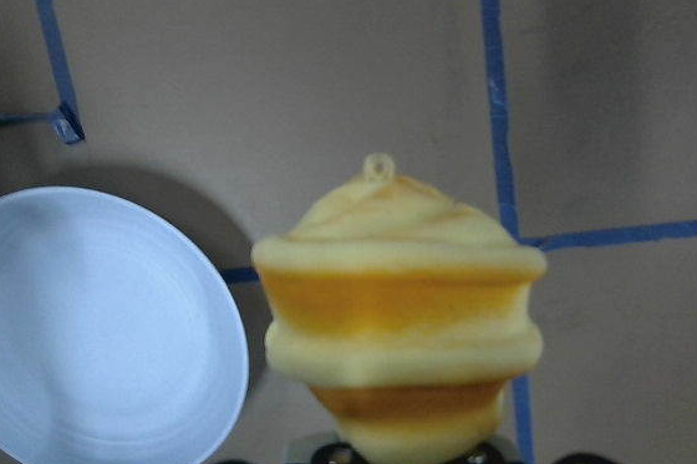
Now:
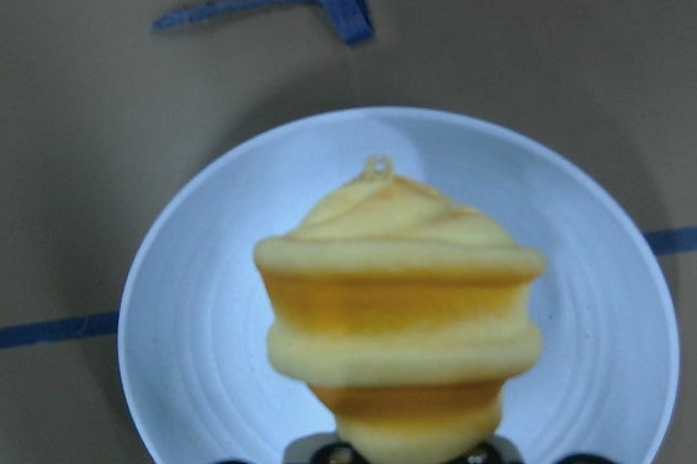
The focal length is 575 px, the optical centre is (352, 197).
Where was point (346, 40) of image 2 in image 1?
[67, 142]
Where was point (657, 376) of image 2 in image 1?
[241, 347]
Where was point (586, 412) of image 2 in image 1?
[219, 371]
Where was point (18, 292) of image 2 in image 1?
out of view
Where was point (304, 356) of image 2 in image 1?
moved
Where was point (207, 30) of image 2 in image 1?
out of view
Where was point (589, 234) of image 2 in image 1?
[199, 261]
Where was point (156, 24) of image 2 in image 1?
out of view
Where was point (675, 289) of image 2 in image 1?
hidden
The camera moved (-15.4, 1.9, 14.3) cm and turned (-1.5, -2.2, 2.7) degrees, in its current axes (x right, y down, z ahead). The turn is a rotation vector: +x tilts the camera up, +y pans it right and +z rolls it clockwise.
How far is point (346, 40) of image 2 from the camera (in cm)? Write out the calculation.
Match in image 1: (67, 142)
Lens distortion: small
Without the rotation = (67, 142) rotated by (1.5, 2.2, -2.7) degrees = (91, 141)
Disparity in x = 91 - 346 = -255 px
Pixels from centre = 91 - 352 = -261 px
Depth = (focal length * move right - pixels from centre * move ahead) / disparity = (575 * (-15.4) - (-261) * 14.3) / (-255) = (-8855 - (-3732.3)) / (-255) = -5122.7 / (-255) = 20.1 cm
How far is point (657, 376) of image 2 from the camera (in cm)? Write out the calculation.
Match in image 1: (241, 347)
Lens distortion: small
Without the rotation = (241, 347) rotated by (1.5, 2.2, -2.7) degrees = (271, 335)
Disparity in x = 271 - 657 = -386 px
Pixels from centre = 271 - 352 = -81 px
Depth = (focal length * move right - pixels from centre * move ahead) / disparity = (575 * (-15.4) - (-81) * 14.3) / (-386) = (-8855 - (-1158.3)) / (-386) = -7696.7 / (-386) = 19.9 cm
